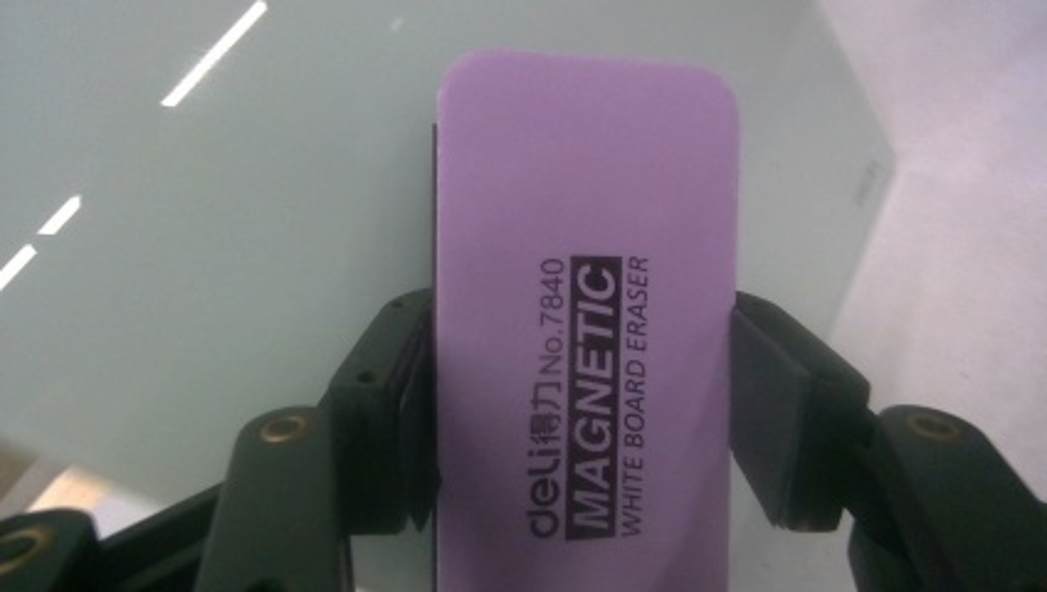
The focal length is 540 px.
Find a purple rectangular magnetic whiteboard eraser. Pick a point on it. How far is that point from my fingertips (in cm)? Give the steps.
Where the fingertips would meet: pixel (569, 331), depth: about 11.4 cm
Purple rectangular magnetic whiteboard eraser: pixel (586, 144), depth: about 8.3 cm
Ahead = object depth - fingertip depth = 8.3 - 11.4 = -3.1 cm
Right of the fingertips: about 0.0 cm
Down from the fingertips: about -3.1 cm
Total distance = sqrt(ahead^2 + right^2 + down^2) = sqrt((-3.1)^2 + 0.0^2 + (-3.1)^2) = 4.4 cm
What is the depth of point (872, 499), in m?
0.064
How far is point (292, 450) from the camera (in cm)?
6.3
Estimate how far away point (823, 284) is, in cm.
18.8
